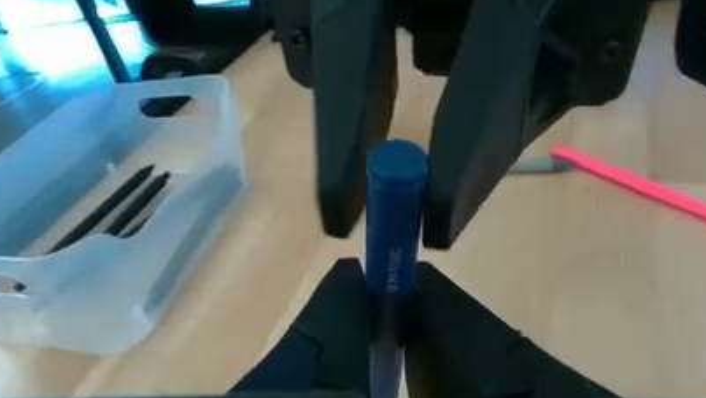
Can you tell how far point (88, 58) is from the camera? Roughly is fine. Tell me briefly.
Answer: Depth: 3471 millimeters.
Estimate how far from the lens point (18, 176) is. Roughly is fine. Tell me briefly.
Answer: The camera is 396 millimeters from point (18, 176).
Does the camera see point (437, 39) from a shorter distance than point (449, 120)?
Answer: No
Looking at this photo, is point (701, 93) or point (519, 344) farther from where the picture was taken? Tell me briefly.
Answer: Probably point (701, 93).
Please report the distance between the lens and point (109, 56). Roughly is fine. Tell me briefly.
Answer: About 2987 millimeters from the camera.
